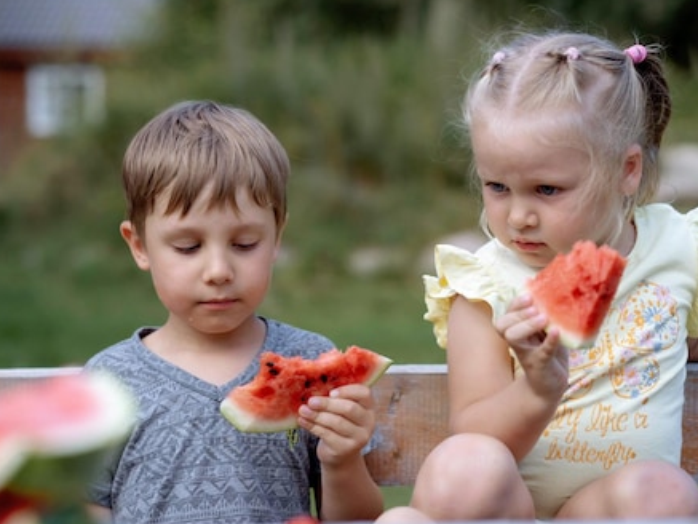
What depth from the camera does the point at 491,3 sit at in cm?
2334

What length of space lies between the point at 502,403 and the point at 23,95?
30.4 meters

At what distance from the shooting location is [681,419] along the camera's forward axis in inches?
118

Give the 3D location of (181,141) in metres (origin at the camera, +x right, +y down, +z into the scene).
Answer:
(-0.41, -0.30, 3.04)

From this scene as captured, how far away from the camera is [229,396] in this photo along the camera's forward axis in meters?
2.82

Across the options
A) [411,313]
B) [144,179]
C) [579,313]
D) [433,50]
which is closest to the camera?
[579,313]

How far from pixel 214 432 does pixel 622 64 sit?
1.36 m

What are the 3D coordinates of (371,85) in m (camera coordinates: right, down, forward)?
(0.25, -1.95, 13.72)

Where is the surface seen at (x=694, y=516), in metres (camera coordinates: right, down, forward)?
(0.70, 0.52, 2.52)

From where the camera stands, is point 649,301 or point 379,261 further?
point 379,261

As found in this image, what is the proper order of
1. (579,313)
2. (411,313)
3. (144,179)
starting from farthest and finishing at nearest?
(411,313) → (144,179) → (579,313)

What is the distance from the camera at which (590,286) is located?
8.31 ft

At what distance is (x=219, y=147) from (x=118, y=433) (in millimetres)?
1616

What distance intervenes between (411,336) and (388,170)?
3979 mm

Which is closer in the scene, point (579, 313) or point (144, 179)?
point (579, 313)

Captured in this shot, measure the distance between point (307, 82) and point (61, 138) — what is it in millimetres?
2992

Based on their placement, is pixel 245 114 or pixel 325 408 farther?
pixel 245 114

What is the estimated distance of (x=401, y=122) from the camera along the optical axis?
1341 cm

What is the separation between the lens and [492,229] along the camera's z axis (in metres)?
3.02

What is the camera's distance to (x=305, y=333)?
3.29 meters

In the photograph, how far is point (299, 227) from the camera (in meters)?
12.7

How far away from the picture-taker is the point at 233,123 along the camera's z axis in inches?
124

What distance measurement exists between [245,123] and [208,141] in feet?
0.57
